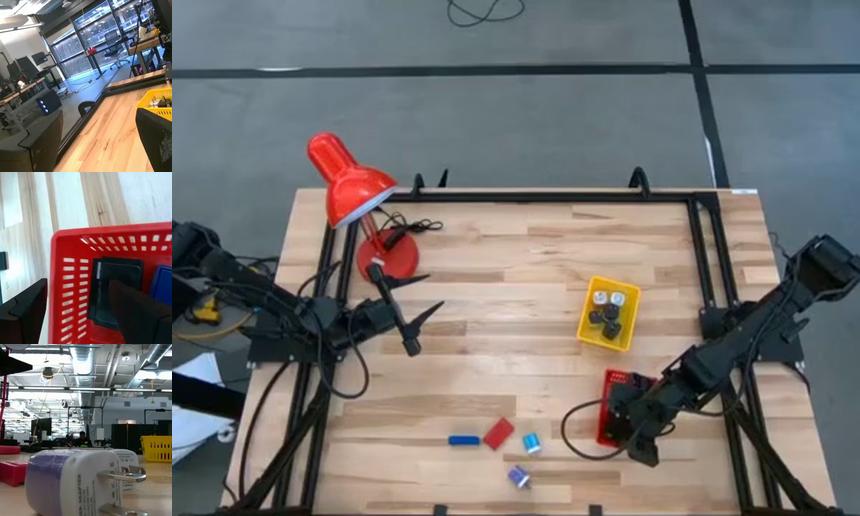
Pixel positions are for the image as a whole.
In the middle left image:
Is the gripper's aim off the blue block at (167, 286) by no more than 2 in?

no

